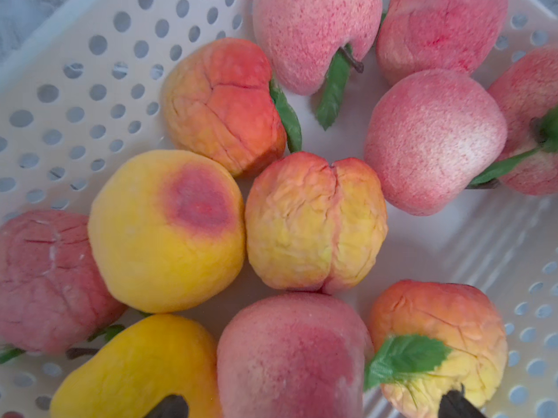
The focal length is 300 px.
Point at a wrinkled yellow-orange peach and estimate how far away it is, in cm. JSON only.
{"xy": [219, 111], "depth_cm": 13.7}
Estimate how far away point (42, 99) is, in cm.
12.4
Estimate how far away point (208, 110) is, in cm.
13.6
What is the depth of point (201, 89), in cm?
13.6
